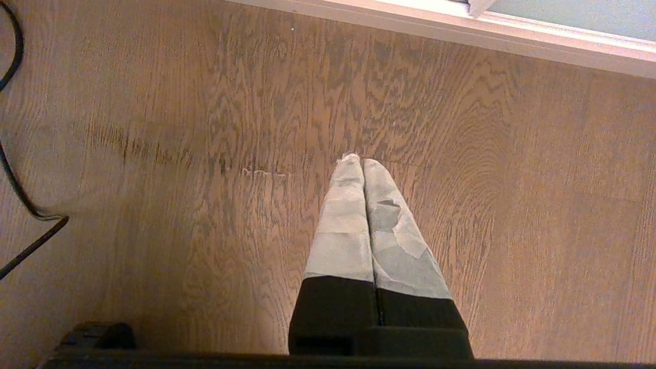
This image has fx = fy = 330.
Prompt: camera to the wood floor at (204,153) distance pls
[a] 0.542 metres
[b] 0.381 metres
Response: [a]

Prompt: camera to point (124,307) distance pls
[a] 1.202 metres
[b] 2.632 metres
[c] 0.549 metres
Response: [c]

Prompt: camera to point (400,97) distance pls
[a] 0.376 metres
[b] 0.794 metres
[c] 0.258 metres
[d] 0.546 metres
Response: [d]

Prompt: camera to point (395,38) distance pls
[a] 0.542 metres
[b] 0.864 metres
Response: [a]

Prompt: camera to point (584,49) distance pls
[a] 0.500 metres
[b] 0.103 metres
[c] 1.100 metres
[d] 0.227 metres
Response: [a]

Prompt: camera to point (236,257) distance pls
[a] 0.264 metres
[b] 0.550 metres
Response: [b]

